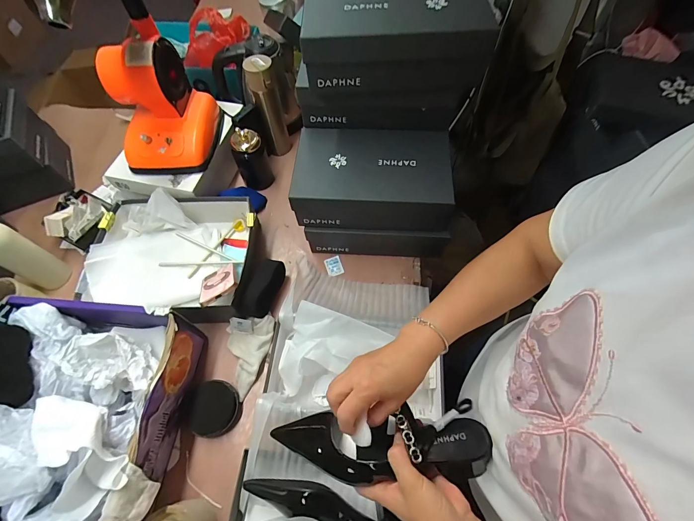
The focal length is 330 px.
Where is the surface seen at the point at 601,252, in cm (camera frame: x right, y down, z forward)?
(20.6, -0.6, 26.8)

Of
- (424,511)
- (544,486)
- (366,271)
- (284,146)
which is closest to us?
(544,486)

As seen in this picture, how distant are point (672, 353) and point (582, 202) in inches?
6.51

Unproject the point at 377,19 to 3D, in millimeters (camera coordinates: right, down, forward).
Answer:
(51, -408, 560)

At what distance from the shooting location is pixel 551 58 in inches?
30.05

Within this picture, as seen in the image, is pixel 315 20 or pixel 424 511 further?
pixel 315 20

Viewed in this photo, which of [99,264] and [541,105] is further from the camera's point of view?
[541,105]

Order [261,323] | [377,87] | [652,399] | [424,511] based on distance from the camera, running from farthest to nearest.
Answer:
[261,323]
[377,87]
[424,511]
[652,399]

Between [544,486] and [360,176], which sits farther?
[360,176]

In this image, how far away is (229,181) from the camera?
847mm

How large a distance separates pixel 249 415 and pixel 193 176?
0.505 m

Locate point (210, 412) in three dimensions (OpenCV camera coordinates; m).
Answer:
(-0.262, 0.292, 0.633)

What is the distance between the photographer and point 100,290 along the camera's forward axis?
0.646m

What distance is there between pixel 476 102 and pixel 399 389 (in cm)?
75.2

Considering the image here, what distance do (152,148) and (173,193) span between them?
3.99 inches

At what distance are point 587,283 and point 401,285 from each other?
0.452m

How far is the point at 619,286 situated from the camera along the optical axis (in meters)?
0.236

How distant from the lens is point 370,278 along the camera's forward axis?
28.86 inches

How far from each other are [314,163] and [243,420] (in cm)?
49.5

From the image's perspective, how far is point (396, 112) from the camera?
632 mm

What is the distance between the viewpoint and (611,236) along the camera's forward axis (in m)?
0.263

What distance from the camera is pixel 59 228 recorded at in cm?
71.6

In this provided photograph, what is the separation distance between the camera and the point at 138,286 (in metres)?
0.677
